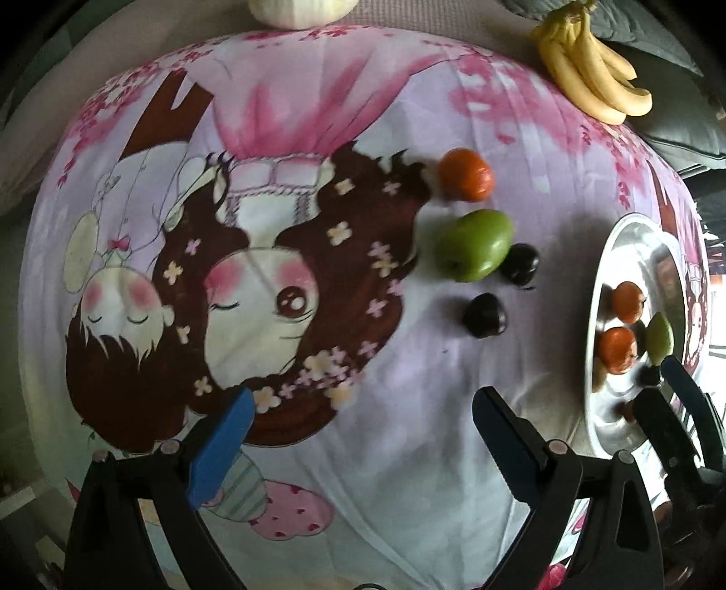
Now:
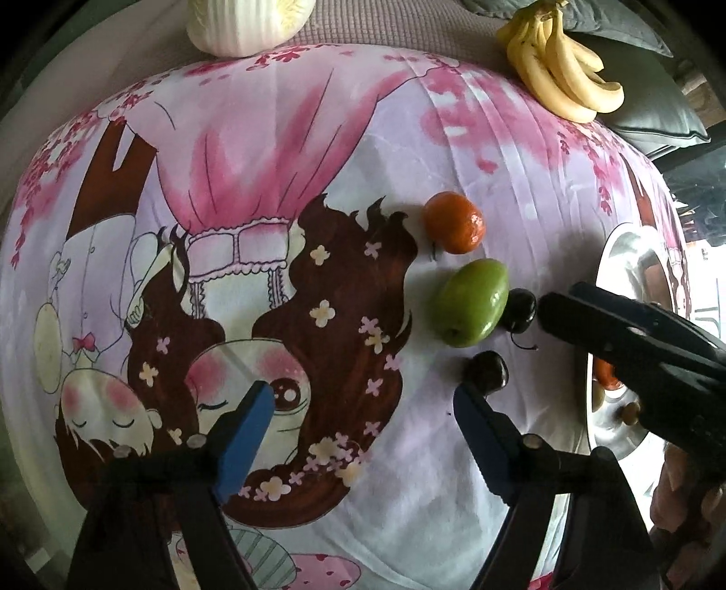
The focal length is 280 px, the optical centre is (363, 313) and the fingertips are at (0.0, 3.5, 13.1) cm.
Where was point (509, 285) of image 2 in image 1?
[513, 237]
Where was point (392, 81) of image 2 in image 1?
[427, 60]
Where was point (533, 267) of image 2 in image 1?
[541, 232]
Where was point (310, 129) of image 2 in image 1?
[349, 90]
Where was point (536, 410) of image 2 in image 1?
[535, 373]
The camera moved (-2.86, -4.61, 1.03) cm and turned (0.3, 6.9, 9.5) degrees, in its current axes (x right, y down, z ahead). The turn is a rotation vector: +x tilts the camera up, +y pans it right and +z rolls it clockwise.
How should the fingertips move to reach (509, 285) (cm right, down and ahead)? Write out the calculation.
Same point in image 1: (513, 237)
Lens distortion: too large to triangulate
Estimated depth: about 17.7 cm
Right of the camera: about 10.2 cm
Down from the camera: about -1.9 cm
Offset = (right, down, depth) - fingertips = (10.2, -1.9, 17.7) - (0.0, 3.5, 13.1) = (10.2, -5.4, 4.6) cm
Between the fingers? no
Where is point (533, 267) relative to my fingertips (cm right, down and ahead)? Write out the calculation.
Same point in image 1: (541, 232)
Lens distortion: too large to triangulate
Estimated depth: about 18.1 cm
Right of the camera: about 12.8 cm
Down from the camera: about -3.5 cm
Offset = (right, down, depth) - fingertips = (12.8, -3.5, 18.1) - (0.0, 3.5, 13.1) = (12.8, -7.0, 5.0) cm
Between the fingers? no
